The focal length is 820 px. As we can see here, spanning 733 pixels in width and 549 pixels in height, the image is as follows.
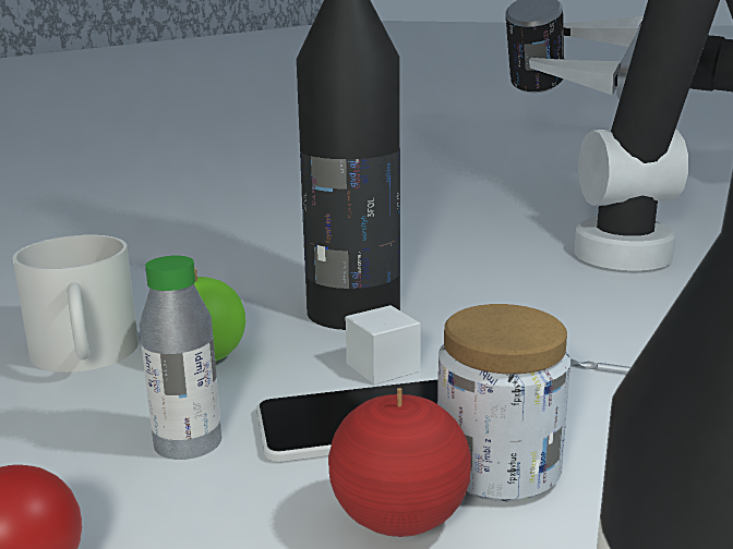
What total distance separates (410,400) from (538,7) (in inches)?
30.30

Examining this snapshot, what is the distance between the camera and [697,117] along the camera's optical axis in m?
1.765

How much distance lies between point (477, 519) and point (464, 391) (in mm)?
76

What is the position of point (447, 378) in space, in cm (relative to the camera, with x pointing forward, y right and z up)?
(48.3, 4.8, -6.1)

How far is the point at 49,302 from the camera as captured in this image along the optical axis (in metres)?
0.643

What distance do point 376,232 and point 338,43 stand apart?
0.528ft

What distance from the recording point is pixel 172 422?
531 mm

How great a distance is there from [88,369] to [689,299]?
0.558 meters

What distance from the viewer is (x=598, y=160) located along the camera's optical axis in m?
0.852

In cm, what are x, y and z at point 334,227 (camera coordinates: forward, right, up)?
(70.3, -2.8, 4.1)

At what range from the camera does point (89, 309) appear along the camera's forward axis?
0.652 metres

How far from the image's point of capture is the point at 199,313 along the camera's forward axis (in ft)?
1.708

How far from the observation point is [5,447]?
55.9 centimetres

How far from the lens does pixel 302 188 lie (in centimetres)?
72.2

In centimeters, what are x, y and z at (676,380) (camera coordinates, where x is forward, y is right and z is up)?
(20.1, 7.6, -2.6)

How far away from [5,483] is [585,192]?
2.189 feet

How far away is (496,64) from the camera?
281.9cm

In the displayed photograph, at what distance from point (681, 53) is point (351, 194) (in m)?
0.335
